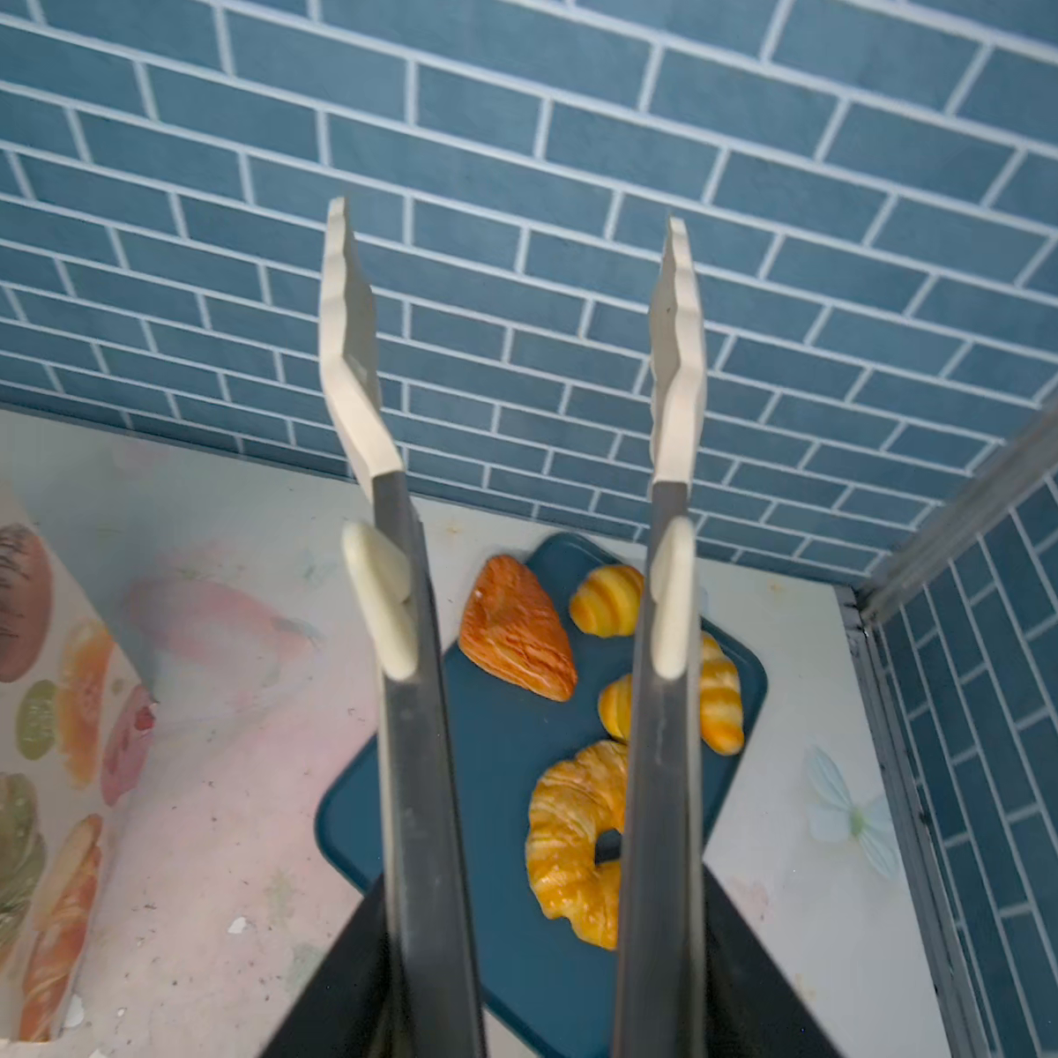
Comparing the blue tray with the brown pastry near column 511, row 626, the object at greater depth is the brown pastry.
The real-world width of the brown pastry near column 511, row 626 is close to 10.2 centimeters.
